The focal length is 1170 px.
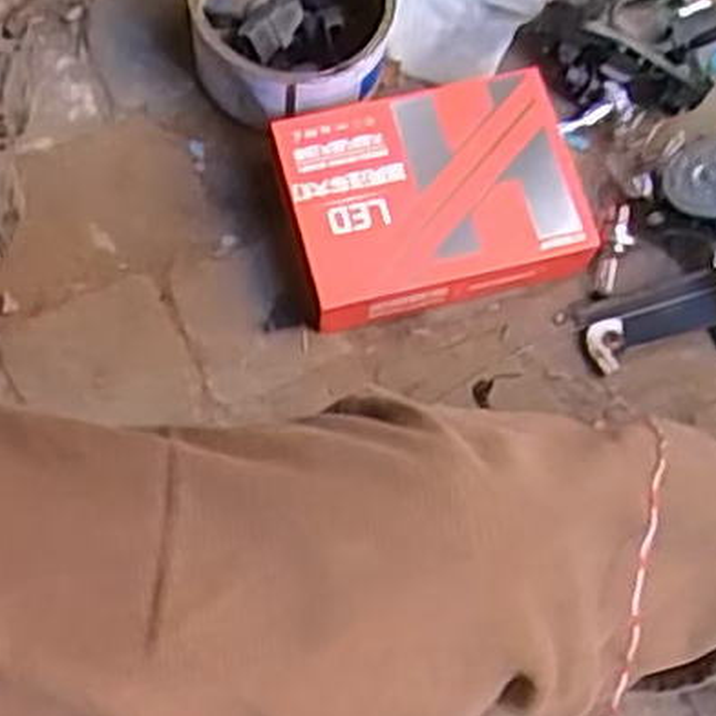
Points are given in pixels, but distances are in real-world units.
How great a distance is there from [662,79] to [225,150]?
350 millimetres

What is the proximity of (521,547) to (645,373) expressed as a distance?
19.02 inches

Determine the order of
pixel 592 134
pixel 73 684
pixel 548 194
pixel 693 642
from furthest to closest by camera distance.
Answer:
pixel 592 134
pixel 548 194
pixel 693 642
pixel 73 684

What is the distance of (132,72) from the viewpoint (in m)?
0.931

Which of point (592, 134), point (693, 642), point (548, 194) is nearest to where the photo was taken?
point (693, 642)

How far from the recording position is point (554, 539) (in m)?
0.441

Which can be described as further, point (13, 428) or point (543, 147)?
point (543, 147)

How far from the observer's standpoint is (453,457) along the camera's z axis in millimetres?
424

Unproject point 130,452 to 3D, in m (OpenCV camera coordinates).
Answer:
(-0.079, 0.032, 0.407)

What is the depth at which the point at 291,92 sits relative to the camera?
84.9 centimetres

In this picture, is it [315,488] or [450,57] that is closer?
[315,488]

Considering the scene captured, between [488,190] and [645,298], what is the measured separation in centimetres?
14.8

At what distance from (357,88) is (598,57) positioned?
202mm

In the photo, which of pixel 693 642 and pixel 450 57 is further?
pixel 450 57

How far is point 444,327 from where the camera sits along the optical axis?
877 millimetres

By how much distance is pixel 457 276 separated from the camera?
830 millimetres

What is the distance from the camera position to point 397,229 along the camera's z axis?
2.749ft

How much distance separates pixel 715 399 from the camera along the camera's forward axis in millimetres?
873

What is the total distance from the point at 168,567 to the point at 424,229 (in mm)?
494

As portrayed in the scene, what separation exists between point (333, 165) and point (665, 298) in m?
0.269

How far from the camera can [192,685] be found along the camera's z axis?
375mm

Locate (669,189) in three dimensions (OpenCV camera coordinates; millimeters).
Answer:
(237, -129, 887)

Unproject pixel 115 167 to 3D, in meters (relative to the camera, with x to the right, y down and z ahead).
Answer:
(-0.185, -0.146, 0.887)
